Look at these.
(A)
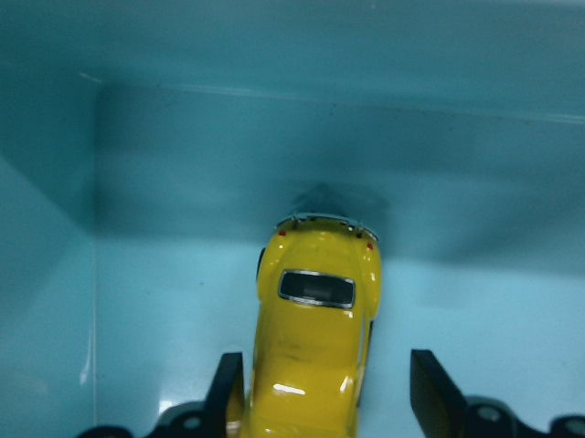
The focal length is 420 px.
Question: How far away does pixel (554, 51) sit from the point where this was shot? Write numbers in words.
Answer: ten centimetres

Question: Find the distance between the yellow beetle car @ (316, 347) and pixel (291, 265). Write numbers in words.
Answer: three centimetres

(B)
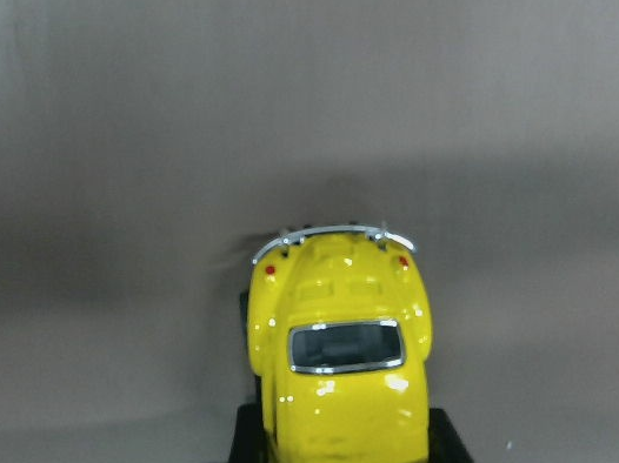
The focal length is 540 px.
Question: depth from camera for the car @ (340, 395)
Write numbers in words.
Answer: twelve centimetres

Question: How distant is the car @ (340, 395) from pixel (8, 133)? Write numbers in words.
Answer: eleven centimetres

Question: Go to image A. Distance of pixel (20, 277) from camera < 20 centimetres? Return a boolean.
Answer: true

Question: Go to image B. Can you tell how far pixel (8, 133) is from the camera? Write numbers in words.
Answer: fourteen centimetres

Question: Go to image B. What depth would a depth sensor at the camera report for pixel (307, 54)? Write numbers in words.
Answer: fourteen centimetres

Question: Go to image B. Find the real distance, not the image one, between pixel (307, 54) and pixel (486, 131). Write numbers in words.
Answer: five centimetres

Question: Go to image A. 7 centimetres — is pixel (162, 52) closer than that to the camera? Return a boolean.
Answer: false

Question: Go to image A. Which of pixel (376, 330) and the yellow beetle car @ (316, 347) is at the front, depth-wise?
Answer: the yellow beetle car @ (316, 347)

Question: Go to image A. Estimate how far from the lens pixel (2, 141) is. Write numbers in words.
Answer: fourteen centimetres

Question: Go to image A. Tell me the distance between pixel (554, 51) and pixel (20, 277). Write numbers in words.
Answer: eighteen centimetres

